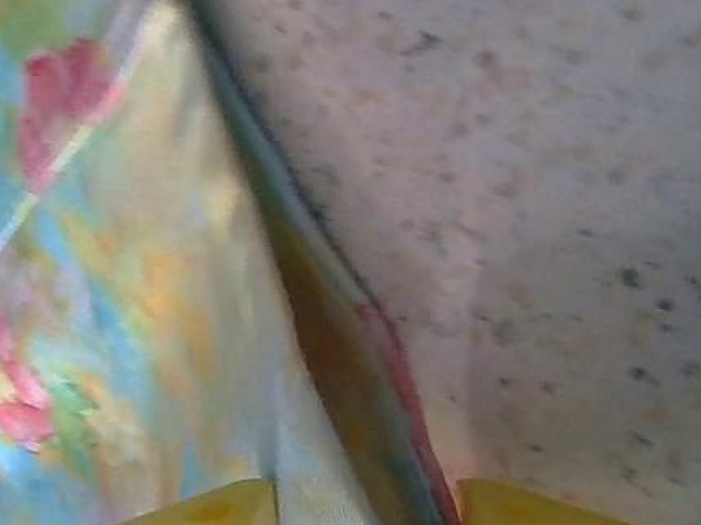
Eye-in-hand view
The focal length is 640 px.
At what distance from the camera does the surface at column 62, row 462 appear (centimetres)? about 16.5 cm
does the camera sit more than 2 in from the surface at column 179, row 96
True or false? true
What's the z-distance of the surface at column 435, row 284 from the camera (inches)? about 3.4 in
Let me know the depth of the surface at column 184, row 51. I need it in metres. about 0.098 m
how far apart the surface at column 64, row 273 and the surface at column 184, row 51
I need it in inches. about 2.5 in
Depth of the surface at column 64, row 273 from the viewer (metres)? about 0.136 m
